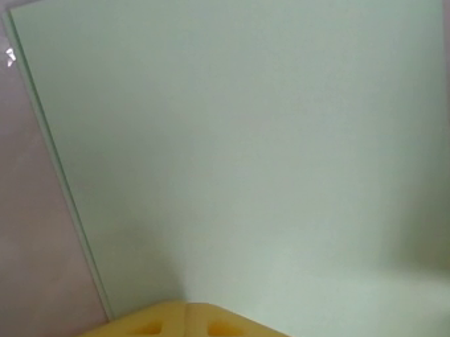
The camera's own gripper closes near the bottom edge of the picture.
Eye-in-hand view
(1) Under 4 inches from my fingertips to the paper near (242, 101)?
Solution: yep
